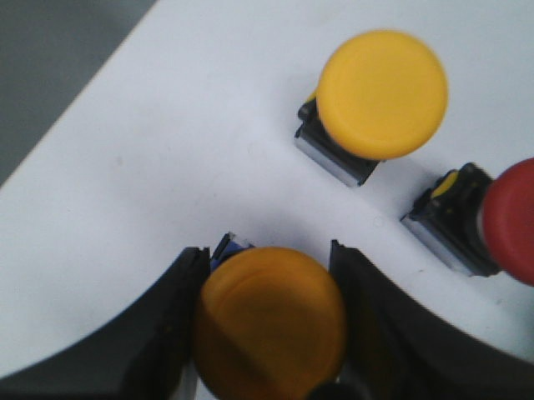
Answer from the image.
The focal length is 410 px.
Ranking the objects by how close they appear to the image's bottom edge, closest first, does the red button seen at [509, 200] rank above the yellow button seen at [382, 87]? Answer: Yes.
From the camera's view, does putting your hand on the right side of the yellow button seen at [382, 87] and pushing move the yellow button seen at [382, 87] toward the red button seen at [509, 200]? Answer: No.
Could the gripper sweep through the whole right half of the photo and hit the red button seen at [509, 200]? Answer: Yes.
